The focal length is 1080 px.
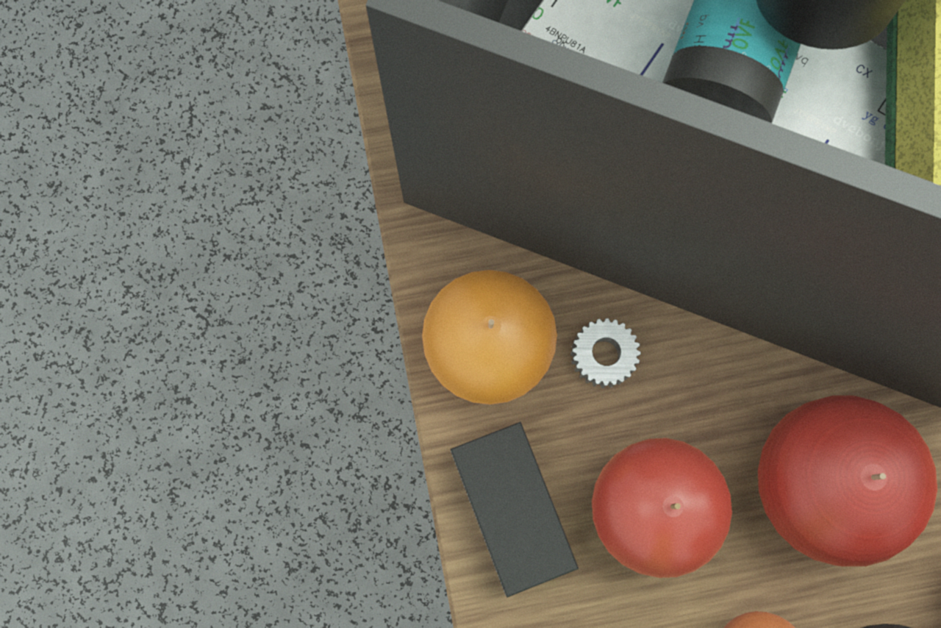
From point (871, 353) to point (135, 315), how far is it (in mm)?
1145

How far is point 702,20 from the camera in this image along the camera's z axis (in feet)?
1.485

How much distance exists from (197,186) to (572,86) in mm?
1217

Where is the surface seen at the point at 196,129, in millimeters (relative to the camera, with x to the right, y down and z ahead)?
(-379, -255, 1503)

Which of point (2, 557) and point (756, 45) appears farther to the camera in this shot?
point (2, 557)

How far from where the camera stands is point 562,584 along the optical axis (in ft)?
1.729

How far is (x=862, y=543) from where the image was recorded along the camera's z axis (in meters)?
0.470

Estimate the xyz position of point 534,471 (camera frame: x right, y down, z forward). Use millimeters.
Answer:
(30, 75, 515)

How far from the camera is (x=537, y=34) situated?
0.508 m

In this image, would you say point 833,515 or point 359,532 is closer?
point 833,515

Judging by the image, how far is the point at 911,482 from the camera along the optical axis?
46.8 centimetres

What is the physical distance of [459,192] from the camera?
50.5cm

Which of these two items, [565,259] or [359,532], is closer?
[565,259]

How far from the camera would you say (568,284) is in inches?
21.84

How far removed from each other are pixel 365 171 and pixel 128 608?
0.651 metres

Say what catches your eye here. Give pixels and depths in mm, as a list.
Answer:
- gear [613, 337]: 536 mm

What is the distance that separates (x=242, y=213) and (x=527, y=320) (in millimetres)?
1051

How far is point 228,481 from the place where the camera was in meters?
1.413
